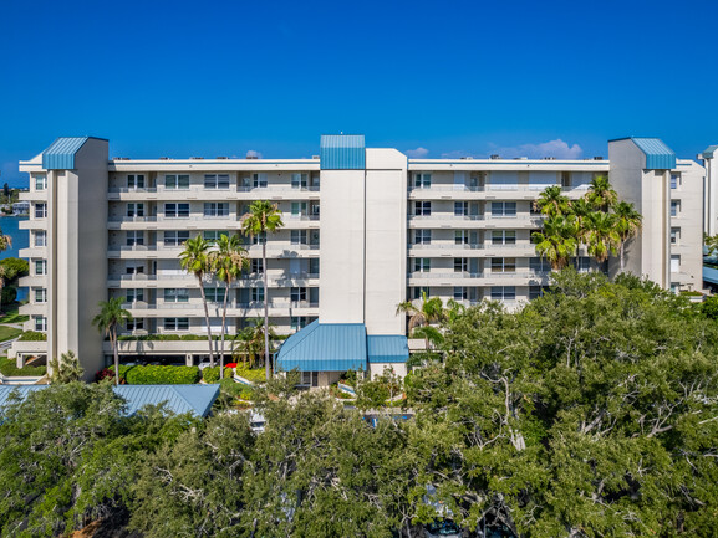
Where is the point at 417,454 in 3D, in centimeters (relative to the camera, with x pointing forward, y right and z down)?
(1914, 221, 698)

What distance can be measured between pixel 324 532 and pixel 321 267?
91.2 feet

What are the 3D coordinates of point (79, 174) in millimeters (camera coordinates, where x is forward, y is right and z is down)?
(40760, -22322, -7545)

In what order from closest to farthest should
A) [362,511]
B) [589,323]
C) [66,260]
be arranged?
1. [362,511]
2. [589,323]
3. [66,260]

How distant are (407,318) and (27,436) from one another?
30.2 meters

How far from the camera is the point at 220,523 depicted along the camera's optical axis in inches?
686

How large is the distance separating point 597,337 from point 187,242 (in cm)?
3141

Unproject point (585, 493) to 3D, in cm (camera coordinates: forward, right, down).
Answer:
(1781, 796, 792)

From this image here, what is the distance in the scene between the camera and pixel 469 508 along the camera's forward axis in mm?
19199

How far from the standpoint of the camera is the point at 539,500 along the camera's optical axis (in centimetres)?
1780

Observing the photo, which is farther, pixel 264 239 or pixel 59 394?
pixel 264 239

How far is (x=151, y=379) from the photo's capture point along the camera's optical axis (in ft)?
137

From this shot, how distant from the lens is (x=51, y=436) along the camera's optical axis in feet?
69.8

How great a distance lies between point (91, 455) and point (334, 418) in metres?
10.1

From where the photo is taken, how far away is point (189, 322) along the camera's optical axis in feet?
151

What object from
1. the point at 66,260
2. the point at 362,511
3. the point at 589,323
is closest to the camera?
the point at 362,511

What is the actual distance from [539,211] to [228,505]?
3760 cm

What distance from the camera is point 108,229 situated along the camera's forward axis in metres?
45.0

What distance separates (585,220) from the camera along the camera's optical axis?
41806 mm

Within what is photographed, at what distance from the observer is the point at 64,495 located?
19.7 metres

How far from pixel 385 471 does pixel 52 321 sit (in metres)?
33.2

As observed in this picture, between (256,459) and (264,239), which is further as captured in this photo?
(264,239)

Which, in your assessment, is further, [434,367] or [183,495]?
[434,367]
